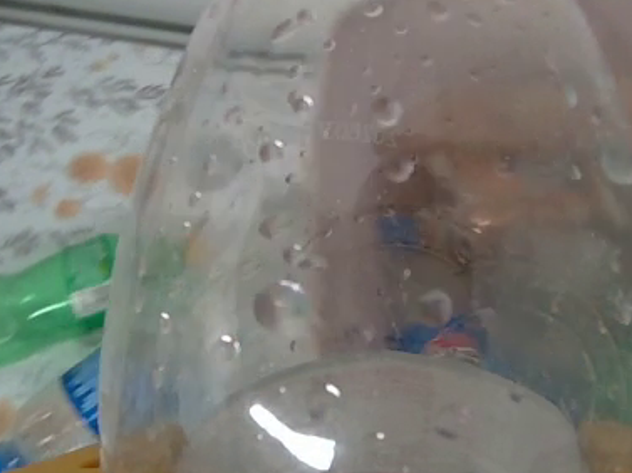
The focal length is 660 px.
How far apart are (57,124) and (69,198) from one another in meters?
0.072

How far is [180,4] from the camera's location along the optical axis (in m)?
0.610

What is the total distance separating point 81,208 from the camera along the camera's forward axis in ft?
1.759

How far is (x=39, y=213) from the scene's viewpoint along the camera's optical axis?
1.761ft

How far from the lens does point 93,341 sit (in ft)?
1.584

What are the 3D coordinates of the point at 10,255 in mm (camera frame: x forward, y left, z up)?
(524, 230, -14)

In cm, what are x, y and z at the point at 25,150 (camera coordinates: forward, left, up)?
(56.1, 23.6, 7.1)

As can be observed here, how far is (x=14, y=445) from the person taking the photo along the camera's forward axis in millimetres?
432

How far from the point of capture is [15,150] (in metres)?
0.561

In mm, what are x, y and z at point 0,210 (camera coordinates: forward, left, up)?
(540, 245, 21)

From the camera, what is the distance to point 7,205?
1.776 ft

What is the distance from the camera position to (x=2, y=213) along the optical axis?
539 mm

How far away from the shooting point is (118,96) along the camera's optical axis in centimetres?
57.7
